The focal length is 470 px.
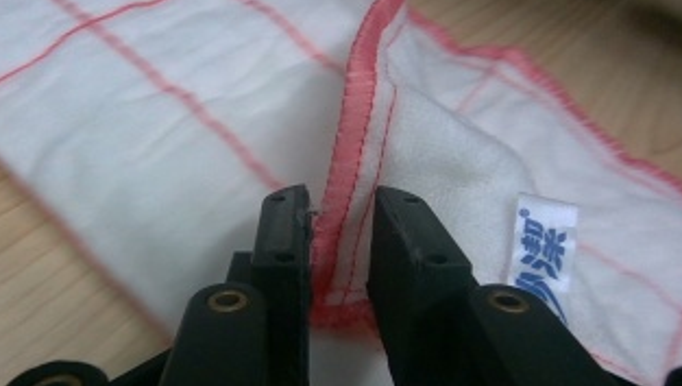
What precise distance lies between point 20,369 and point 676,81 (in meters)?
0.230

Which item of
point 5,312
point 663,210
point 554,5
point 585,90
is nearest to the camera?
point 5,312

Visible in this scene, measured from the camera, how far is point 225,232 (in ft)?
0.394

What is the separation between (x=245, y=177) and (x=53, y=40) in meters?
0.070

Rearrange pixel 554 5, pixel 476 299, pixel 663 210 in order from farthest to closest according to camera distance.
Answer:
1. pixel 554 5
2. pixel 663 210
3. pixel 476 299

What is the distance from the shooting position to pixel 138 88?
0.423 feet

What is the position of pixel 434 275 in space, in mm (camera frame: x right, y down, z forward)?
(14, 13, 75)

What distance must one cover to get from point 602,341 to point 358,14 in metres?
0.120

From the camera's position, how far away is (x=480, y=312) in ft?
0.227

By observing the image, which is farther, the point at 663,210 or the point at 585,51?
the point at 585,51

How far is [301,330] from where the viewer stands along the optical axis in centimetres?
7.6

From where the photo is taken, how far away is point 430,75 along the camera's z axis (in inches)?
6.32

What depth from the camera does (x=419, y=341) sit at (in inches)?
3.00

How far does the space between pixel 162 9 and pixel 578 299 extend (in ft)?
0.467

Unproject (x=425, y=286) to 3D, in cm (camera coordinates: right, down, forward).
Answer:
(1.3, 1.5, 7.5)

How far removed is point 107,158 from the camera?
0.117 m

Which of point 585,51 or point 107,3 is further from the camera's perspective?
point 585,51

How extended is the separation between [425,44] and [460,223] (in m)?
0.085

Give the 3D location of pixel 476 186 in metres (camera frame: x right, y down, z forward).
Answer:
(0.031, -0.001, 0.114)

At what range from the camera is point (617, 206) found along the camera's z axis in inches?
5.87

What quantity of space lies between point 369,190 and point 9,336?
89mm

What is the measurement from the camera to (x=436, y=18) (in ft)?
0.604
